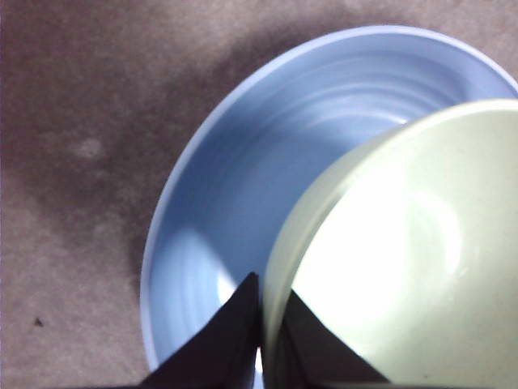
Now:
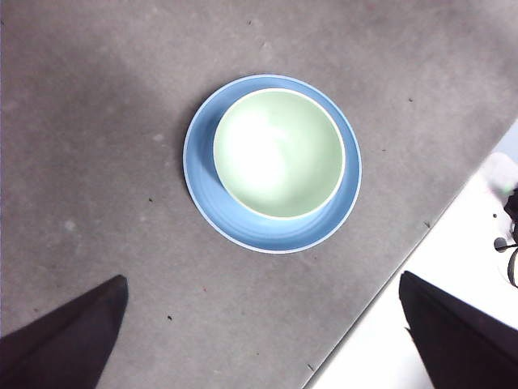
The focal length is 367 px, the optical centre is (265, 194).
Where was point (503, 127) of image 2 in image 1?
out of view
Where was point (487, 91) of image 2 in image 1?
out of view
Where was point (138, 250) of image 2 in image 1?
out of view
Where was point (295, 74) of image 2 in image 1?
[468, 37]
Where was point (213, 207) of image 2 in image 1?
hidden
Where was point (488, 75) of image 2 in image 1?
out of view
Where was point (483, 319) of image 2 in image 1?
on the gripper
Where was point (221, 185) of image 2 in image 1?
hidden
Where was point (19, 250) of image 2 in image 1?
out of view
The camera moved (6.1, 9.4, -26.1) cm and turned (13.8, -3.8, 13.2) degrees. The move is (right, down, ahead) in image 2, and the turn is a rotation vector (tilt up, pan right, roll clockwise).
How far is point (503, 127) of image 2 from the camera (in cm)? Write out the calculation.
Same point in image 1: out of view, so can't triangulate
Estimated depth ≈ 50.6 cm
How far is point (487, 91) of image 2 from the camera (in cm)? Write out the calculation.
Same point in image 1: out of view, so can't triangulate
Estimated depth ≈ 51.1 cm
